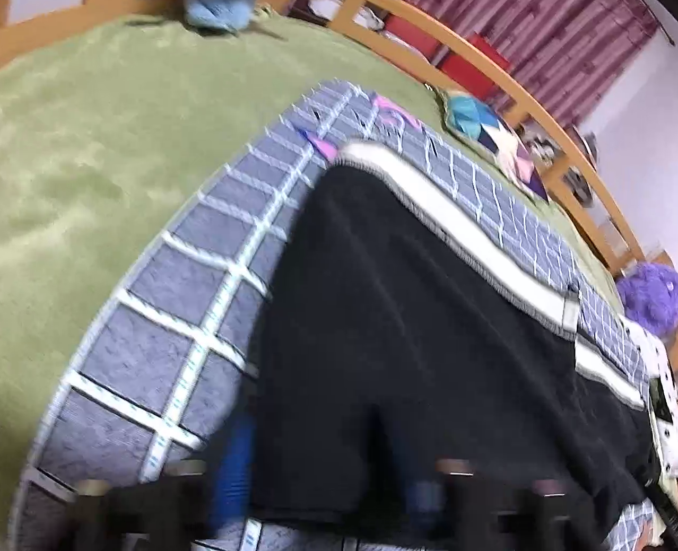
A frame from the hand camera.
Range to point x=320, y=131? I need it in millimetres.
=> Depth: 303 mm.
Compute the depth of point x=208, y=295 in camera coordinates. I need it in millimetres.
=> Close to 132 mm.
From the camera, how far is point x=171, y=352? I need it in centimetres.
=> I'd say 10.8 cm.
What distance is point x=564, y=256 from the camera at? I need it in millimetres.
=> The camera is 597 mm from point x=564, y=256.
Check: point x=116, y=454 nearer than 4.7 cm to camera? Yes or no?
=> no
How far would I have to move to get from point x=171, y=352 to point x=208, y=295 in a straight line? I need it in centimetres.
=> Straight line: 3.2 cm.
